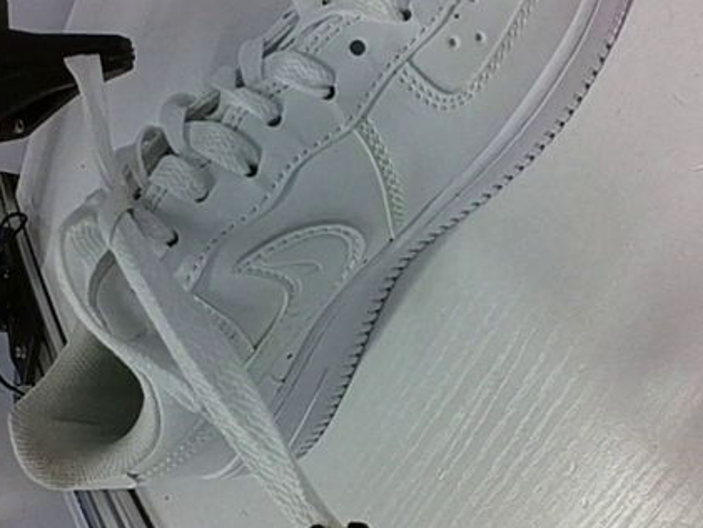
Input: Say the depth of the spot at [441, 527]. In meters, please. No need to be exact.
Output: 0.19 m
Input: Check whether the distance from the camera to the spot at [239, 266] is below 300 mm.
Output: yep
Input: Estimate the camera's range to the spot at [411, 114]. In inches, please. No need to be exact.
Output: 5 in
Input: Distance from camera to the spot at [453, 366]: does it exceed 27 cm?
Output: nope
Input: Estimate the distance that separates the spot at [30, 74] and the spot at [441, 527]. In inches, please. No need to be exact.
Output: 9 in
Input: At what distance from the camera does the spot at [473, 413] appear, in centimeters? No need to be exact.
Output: 19 cm
